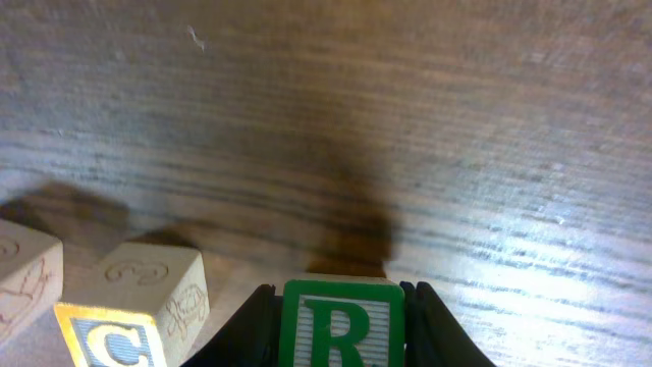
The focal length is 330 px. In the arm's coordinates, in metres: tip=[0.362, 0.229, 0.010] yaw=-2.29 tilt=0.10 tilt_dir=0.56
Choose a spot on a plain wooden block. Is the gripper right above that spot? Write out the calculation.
Plain wooden block: at (31, 249)
Where the gripper would land: (322, 303)
Error right in the picture ≈ -0.102 m
Error up in the picture ≈ 0.004 m
Picture right, in the arm's axes = (cos(yaw), sin(yaw)) = (cos(-2.29), sin(-2.29)) = (-0.659, -0.752)
Picture up, in the arm's axes = (-sin(yaw), cos(yaw)) = (0.752, -0.659)
Move = error right × picture right + error up × picture up = -0.102 × (-0.659, -0.752) + 0.004 × (0.752, -0.659) = (0.070, 0.074) m
Goal = tip + move = (0.362, 0.229) + (0.070, 0.074) = (0.432, 0.303) m
Distance to move = √(0.070² + 0.074²) = 0.102 m
Lined up (within 0.02 m)? 0.102 ≥ 0.02, so no
